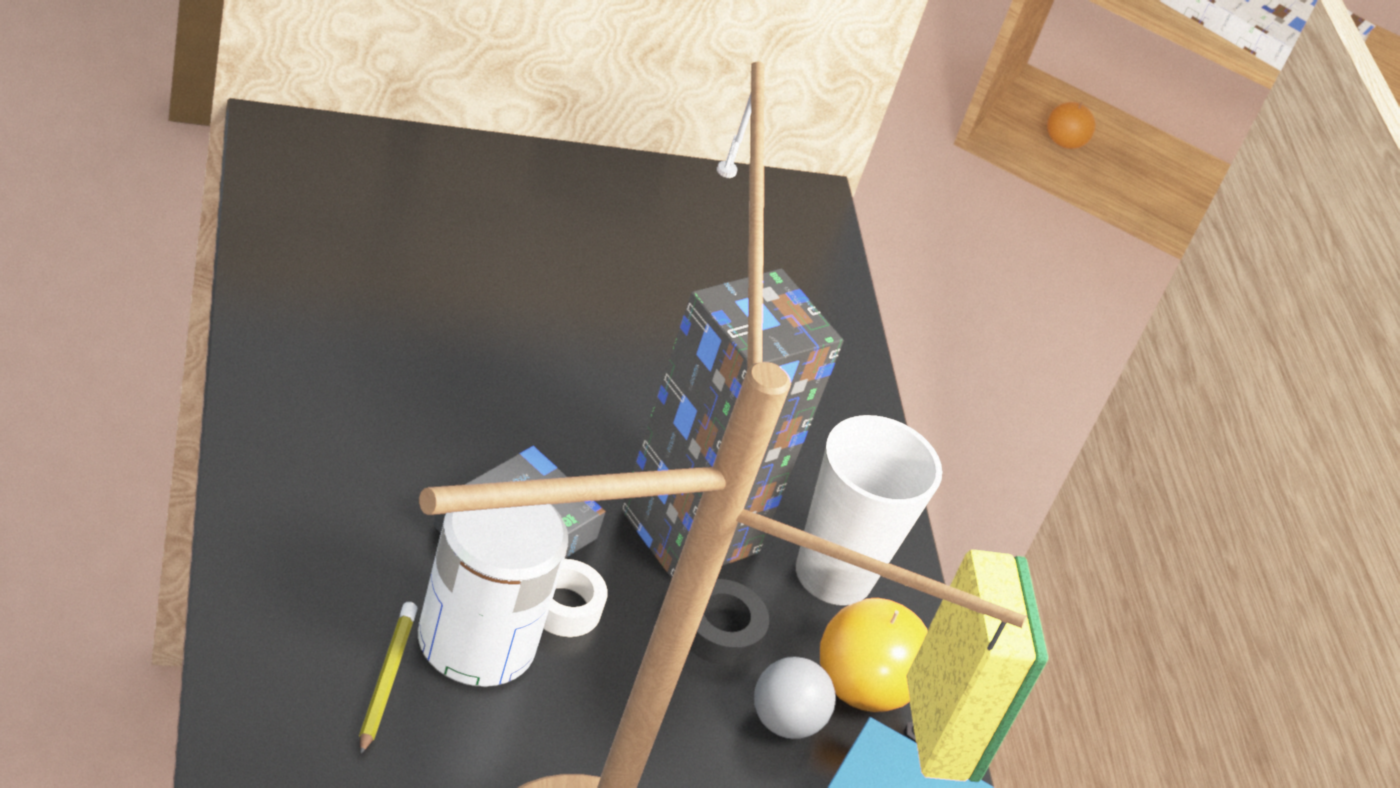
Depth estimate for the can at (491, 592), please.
1.25 m

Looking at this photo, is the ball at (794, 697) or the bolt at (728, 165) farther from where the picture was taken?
the ball

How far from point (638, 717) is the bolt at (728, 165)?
0.29 m

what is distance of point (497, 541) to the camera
1.26 m

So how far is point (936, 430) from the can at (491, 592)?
1.48 m

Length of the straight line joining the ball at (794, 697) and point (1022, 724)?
0.90 m

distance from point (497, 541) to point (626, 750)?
0.18 m

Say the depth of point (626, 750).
1.14 m

